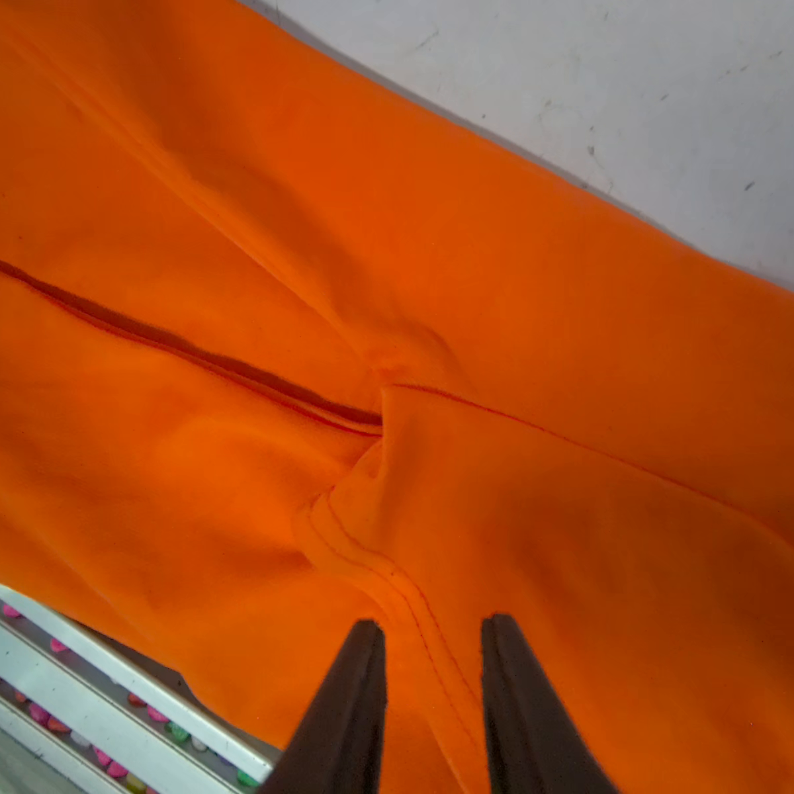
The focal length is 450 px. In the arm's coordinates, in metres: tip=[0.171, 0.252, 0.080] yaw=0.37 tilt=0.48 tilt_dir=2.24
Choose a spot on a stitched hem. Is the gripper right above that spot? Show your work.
Stitched hem: at (405, 585)
Where the gripper would land: (454, 557)
Offset right in the picture ≈ -0.016 m
Offset up in the picture ≈ -0.010 m
Picture right, in the arm's axes = (cos(yaw), sin(yaw)) = (cos(0.37), sin(0.37)) = (0.932, 0.362)
Picture up, in the arm's axes = (-sin(yaw), cos(yaw)) = (-0.362, 0.932)
Move = offset right · picture right + offset up · picture up = -0.016 · (0.932, 0.362) + (-0.010) · (-0.362, 0.932) = (-0.011, -0.015) m
Goal = tip + move = (0.171, 0.252) + (-0.011, -0.015) = (0.160, 0.237) m
Length of the move = √((-0.011)² + (-0.015)²) = 0.019 m
Lined up (within 0.02 m)? 0.019 < 0.02, so yes
